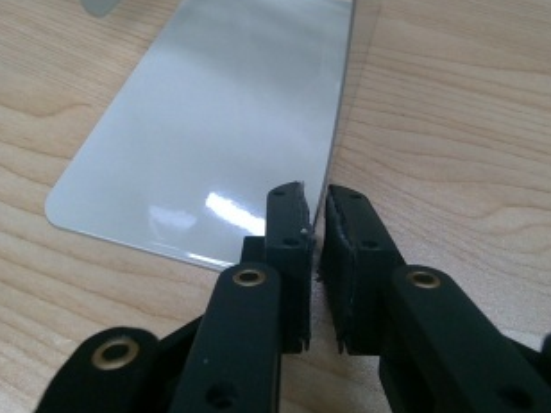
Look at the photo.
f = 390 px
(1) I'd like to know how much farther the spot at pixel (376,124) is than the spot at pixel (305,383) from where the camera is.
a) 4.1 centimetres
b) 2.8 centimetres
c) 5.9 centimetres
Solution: a)
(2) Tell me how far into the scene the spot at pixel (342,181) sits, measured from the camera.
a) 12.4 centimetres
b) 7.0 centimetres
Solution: a)
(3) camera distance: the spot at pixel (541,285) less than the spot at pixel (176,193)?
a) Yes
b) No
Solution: a)
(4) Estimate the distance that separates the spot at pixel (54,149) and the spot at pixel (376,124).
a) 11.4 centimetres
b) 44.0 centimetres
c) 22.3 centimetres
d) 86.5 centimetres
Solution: a)
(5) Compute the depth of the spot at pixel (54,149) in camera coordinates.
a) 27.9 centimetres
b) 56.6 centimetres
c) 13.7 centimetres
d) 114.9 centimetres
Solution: c)
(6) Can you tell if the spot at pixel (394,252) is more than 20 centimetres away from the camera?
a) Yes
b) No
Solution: b)
